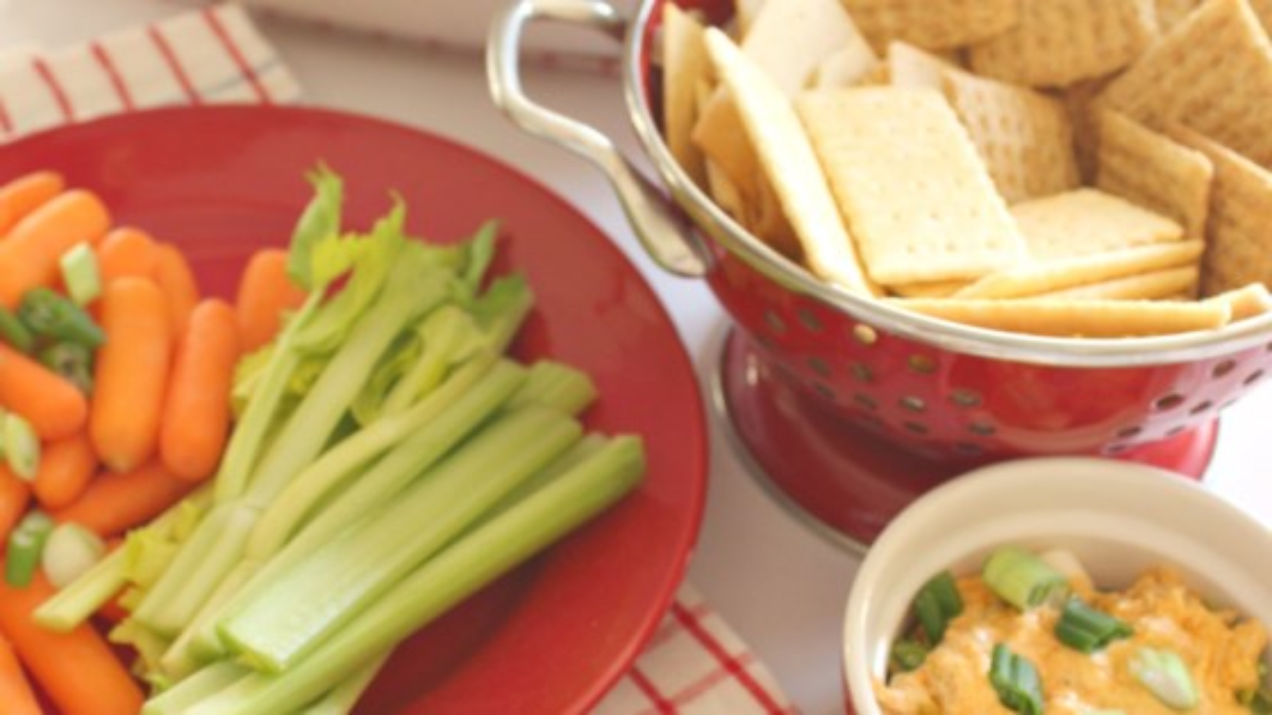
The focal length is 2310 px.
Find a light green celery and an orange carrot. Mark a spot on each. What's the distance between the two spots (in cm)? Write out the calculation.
Light green celery: pixel (291, 448), depth ~ 54.7 cm
Orange carrot: pixel (130, 373), depth ~ 57.2 cm
Offset across the image ~ 4.7 cm
Depth offset = 57.2 - 54.7 = 2.5 cm
Total distance = sqrt(offset across the image**2 + depth offset**2) = sqrt(4.7**2 + 2.5**2) = 5.3 cm
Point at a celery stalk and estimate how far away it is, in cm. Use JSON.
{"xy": [394, 541], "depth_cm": 52.6}
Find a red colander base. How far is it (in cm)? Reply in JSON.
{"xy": [859, 457], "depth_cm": 55.5}
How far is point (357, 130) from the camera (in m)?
0.628
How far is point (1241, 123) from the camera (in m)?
0.544
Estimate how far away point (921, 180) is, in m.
0.527
